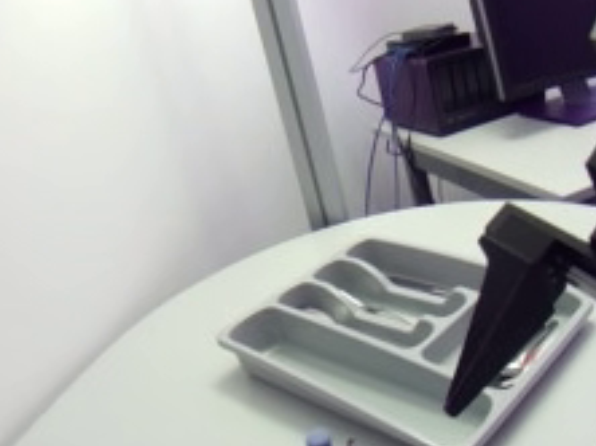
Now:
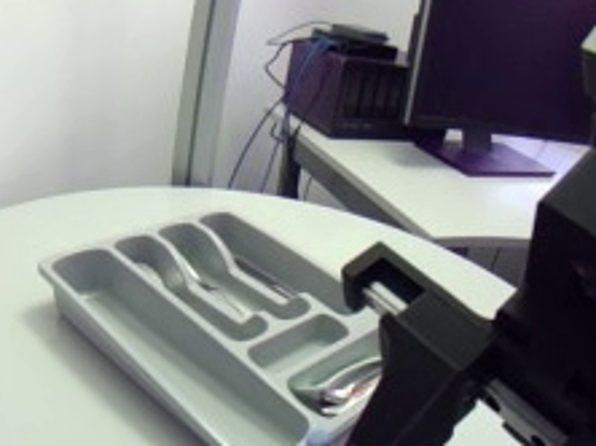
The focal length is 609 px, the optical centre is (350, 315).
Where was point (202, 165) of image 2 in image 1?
[333, 202]
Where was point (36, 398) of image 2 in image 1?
out of view
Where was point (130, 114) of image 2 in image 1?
[251, 179]
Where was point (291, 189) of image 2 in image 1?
[425, 194]
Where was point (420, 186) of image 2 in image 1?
[537, 152]
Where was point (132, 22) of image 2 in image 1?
[221, 100]
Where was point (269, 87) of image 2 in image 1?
[369, 109]
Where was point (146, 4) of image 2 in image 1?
[226, 79]
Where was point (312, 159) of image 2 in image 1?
[433, 162]
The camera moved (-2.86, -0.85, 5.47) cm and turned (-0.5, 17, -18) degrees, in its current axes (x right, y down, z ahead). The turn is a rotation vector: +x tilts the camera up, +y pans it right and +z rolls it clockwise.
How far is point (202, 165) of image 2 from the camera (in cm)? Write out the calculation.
In image 1: (333, 202)
Lens distortion: too large to triangulate
Depth by eye ≈ 100.5 cm
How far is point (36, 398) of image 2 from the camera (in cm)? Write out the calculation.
In image 1: out of view, so can't triangulate
Depth by eye ≈ 51.0 cm
